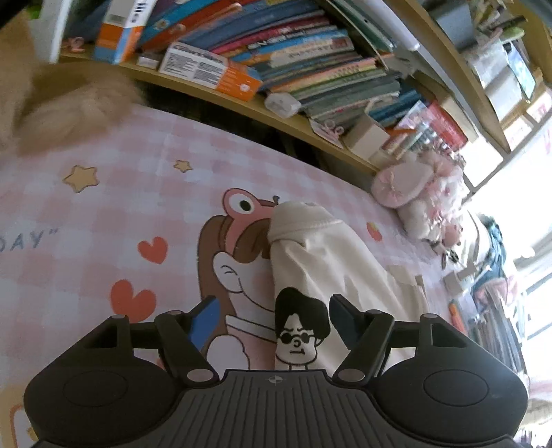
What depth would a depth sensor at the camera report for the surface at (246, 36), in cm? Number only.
29.7
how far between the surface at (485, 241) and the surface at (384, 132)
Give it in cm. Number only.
113.6
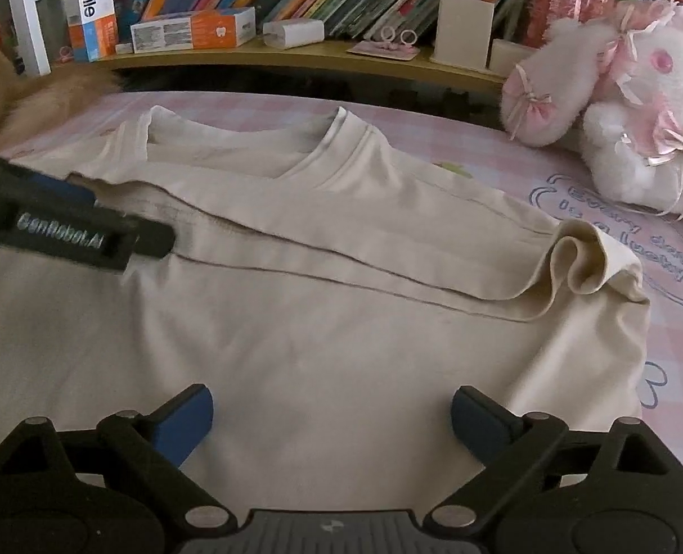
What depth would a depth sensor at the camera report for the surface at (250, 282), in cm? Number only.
20.1
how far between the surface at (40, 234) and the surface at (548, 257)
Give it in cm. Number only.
20.3
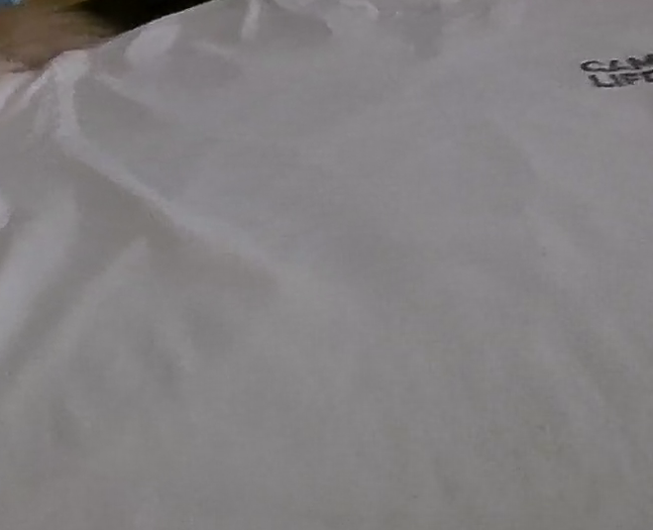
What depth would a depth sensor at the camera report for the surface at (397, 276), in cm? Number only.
26.0
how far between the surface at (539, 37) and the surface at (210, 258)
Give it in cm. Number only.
22.2
